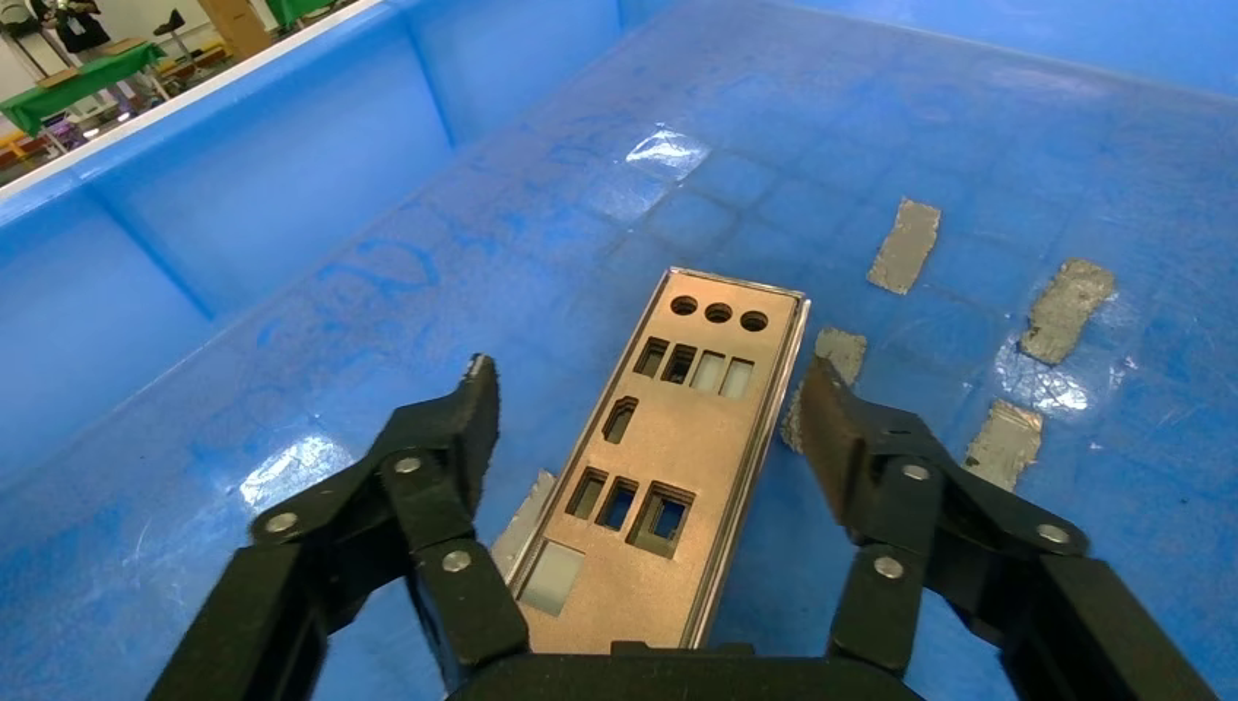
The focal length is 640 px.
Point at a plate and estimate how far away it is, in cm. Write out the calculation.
Pixel: (664, 468)
Edge pixels: (577, 442), (750, 497)
Size in the image = sqrt((750 - 577)^2 + (497 - 442)^2) = 182 px
Physical size: about 5.2 cm
Distance = focal length * physical size / size in the image = 640 * 5.2 / 182 = 18.3 cm
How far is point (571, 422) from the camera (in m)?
0.212
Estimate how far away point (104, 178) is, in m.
0.208
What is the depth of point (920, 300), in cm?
22.5
